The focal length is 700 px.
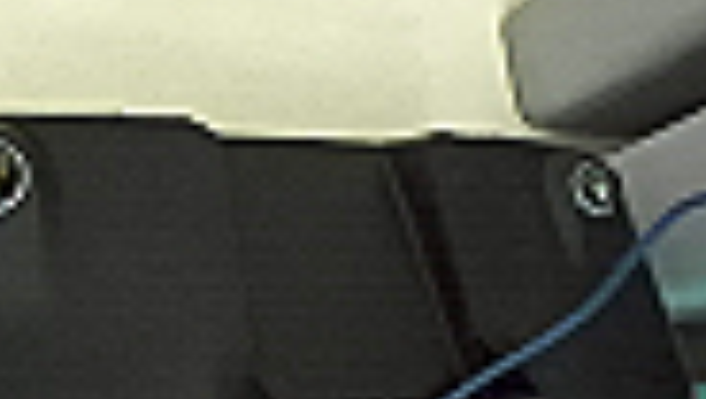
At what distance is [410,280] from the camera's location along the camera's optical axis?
603mm

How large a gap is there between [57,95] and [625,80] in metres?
0.72

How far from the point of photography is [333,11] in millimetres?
1007

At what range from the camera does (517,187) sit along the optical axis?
2.173ft

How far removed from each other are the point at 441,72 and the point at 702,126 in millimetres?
360

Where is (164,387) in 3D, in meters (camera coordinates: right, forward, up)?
(-0.121, 0.431, -0.121)

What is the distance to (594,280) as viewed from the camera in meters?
0.66

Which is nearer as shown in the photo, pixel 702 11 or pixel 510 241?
pixel 510 241

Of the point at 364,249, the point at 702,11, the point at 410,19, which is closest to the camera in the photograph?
the point at 364,249

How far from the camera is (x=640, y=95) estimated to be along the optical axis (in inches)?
39.16

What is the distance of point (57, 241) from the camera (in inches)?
17.46

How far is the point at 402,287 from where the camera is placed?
0.59m

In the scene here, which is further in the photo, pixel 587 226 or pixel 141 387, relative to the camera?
pixel 587 226

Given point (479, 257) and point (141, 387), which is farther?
point (479, 257)

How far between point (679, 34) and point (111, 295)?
0.75m

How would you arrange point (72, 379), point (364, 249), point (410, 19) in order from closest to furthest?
point (72, 379), point (364, 249), point (410, 19)

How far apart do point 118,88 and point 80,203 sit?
1.276ft

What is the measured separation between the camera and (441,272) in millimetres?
599

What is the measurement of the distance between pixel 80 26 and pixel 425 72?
19.37 inches

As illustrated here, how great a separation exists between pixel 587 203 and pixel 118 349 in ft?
1.51

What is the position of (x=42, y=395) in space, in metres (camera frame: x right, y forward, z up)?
(-0.192, 0.403, -0.121)

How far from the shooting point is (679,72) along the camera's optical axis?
940 mm

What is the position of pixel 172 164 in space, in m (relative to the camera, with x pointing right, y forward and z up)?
(-0.132, 0.501, 0.025)
